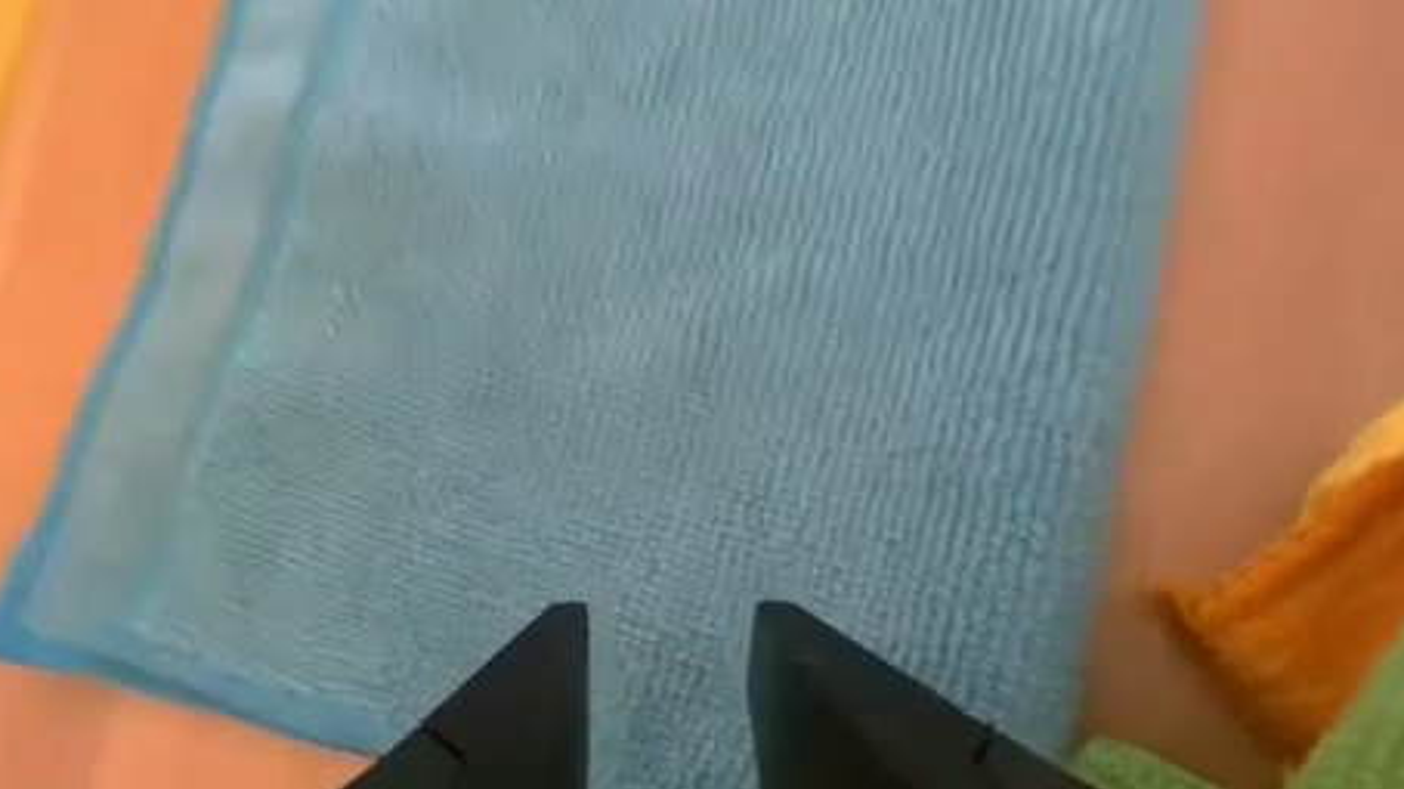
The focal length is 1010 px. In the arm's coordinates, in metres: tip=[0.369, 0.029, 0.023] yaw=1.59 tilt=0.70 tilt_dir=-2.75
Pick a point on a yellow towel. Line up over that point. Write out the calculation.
Yellow towel: pixel (1291, 623)
Going straight down, the gripper lands at: (712, 689)
Gap right in the image ≈ 0.068 m
Gap up in the image ≈ 0.006 m
Image right, in the arm's axes = (cos(yaw), sin(yaw)) = (cos(1.59), sin(1.59)) = (-0.019, 1.000)
Image up, in the arm's axes = (-sin(yaw), cos(yaw)) = (-1.000, -0.019)
Move = gap right × image right + gap up × image up = 0.068 × (-0.019, 1.000) + 0.006 × (-1.000, -0.019) = (-0.007, 0.068) m
Goal = tip + move = (0.369, 0.029) + (-0.007, 0.068) = (0.362, 0.097) m
Distance to move = √((-0.007)² + 0.068²) = 0.068 m
Lined up to begin with (within 0.02 m)? 0.068 ≥ 0.02, so no
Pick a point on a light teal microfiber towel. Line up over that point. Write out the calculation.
Light teal microfiber towel: pixel (638, 326)
Going straight down, the gripper lands at: (712, 689)
Gap right in the image ≈ -0.009 m
Gap up in the image ≈ 0.054 m
Image right, in the arm's axes = (cos(yaw), sin(yaw)) = (cos(1.59), sin(1.59)) = (-0.019, 1.000)
Image up, in the arm's axes = (-sin(yaw), cos(yaw)) = (-1.000, -0.019)
Move = gap right × image right + gap up × image up = -0.009 × (-0.019, 1.000) + 0.054 × (-1.000, -0.019) = (-0.054, -0.010) m
Goal = tip + move = (0.369, 0.029) + (-0.054, -0.010) = (0.315, 0.019) m
Distance to move = √((-0.054)² + (-0.010)²) = 0.055 m
Lined up to begin with (within 0.02 m)? 0.055 ≥ 0.02, so no
